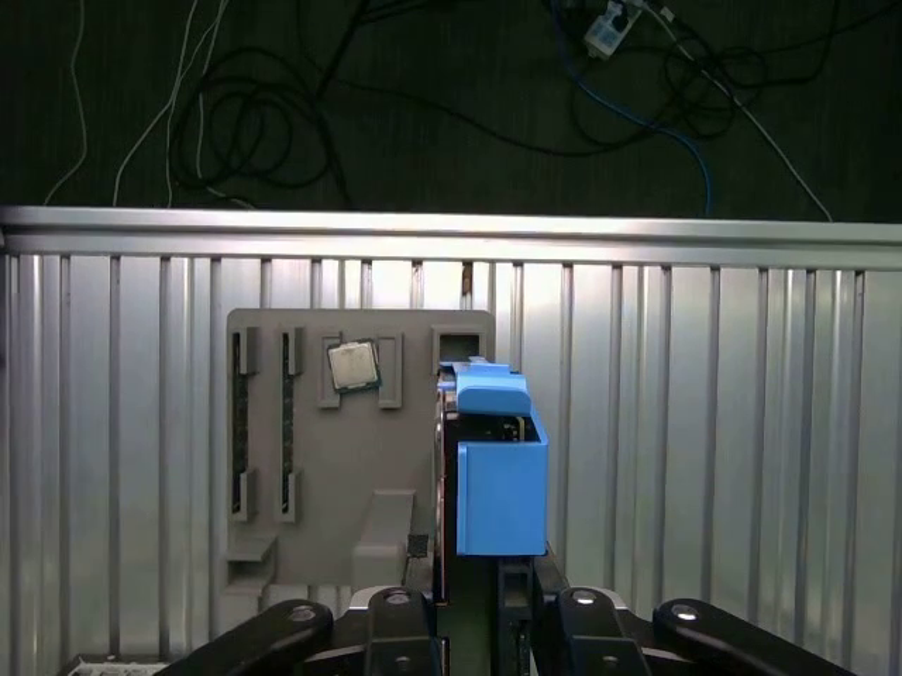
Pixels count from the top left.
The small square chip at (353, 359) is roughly 0.035 m across.
